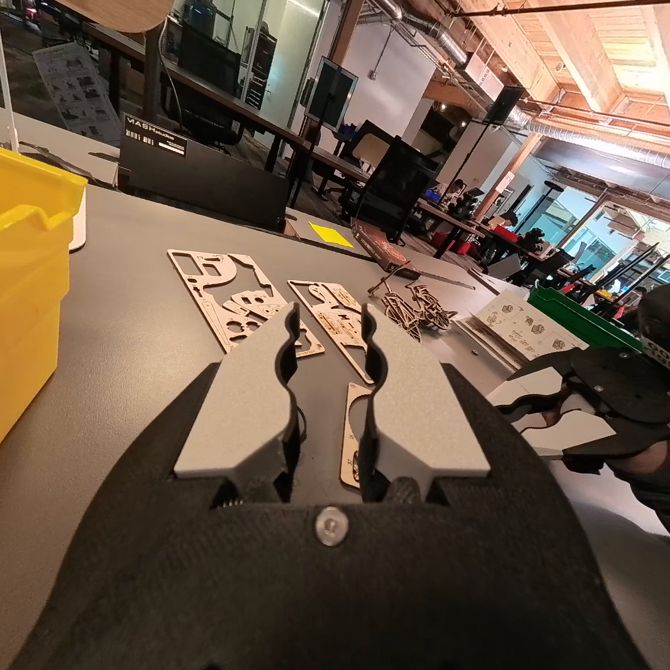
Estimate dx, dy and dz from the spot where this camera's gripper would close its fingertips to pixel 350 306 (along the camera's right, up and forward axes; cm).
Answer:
(2.0, 2.1, 21.0)

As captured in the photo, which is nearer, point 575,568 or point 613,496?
point 575,568

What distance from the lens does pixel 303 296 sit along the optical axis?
333 millimetres

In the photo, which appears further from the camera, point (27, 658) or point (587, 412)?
point (587, 412)

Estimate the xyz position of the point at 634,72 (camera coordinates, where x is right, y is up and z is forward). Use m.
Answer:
(4.424, 3.877, 4.156)

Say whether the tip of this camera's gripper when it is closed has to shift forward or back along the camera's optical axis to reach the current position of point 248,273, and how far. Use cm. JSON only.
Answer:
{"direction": "forward", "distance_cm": 16.6}

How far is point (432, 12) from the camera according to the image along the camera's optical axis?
4.370m

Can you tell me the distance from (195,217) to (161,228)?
7.0 cm

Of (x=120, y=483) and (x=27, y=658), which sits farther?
(x=120, y=483)

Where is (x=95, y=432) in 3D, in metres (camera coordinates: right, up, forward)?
(-0.118, -0.048, 0.138)

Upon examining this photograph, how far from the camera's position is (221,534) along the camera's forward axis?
0.160 feet

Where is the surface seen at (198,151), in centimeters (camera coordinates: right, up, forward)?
(-21.5, 28.8, 44.2)

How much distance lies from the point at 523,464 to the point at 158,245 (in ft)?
1.088

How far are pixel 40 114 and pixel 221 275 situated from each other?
3.161 metres

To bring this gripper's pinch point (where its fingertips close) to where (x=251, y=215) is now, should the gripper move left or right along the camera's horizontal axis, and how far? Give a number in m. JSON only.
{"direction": "left", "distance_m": 0.151}

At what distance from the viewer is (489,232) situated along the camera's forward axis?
14.911 ft

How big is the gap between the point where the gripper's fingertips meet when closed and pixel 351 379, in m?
0.117

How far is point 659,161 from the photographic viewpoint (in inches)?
171.93

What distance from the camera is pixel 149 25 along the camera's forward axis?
0.704 ft

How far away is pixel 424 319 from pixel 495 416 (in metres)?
0.341

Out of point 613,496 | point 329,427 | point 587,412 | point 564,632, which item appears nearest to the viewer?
point 564,632

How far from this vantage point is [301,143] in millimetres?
1994

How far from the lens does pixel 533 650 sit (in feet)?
0.124

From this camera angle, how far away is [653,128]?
4391 millimetres

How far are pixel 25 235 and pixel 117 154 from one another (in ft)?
1.533

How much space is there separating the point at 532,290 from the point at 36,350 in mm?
677

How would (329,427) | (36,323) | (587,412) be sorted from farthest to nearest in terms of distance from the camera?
(587,412) > (329,427) > (36,323)
